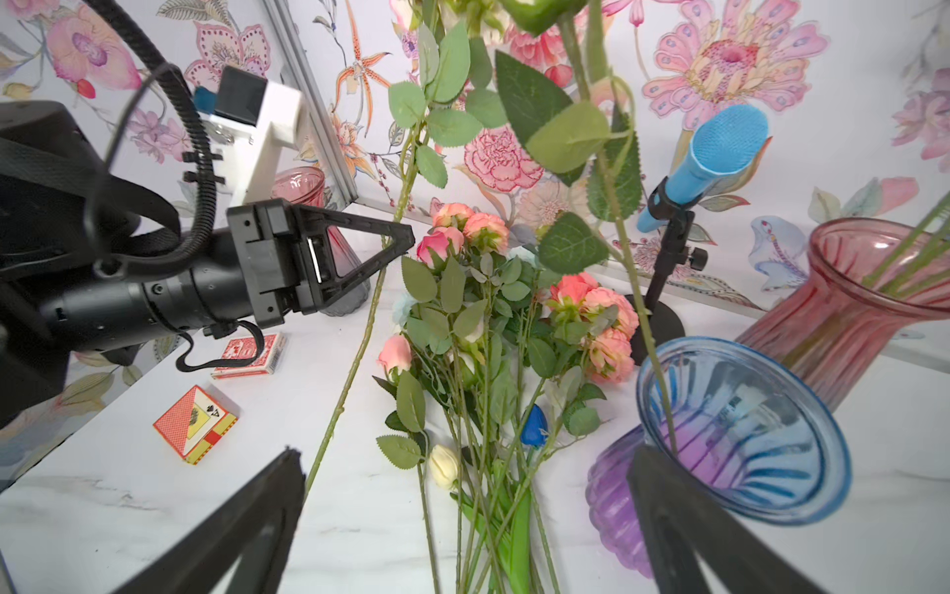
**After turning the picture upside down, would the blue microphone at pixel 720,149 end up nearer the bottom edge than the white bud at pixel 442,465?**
yes

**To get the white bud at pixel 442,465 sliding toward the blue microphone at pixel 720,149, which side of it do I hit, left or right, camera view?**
left

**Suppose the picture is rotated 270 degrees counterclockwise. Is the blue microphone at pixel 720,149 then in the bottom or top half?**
bottom

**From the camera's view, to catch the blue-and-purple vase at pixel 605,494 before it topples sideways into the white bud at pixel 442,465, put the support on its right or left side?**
left

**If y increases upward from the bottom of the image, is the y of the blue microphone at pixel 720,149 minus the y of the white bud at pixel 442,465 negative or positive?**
positive

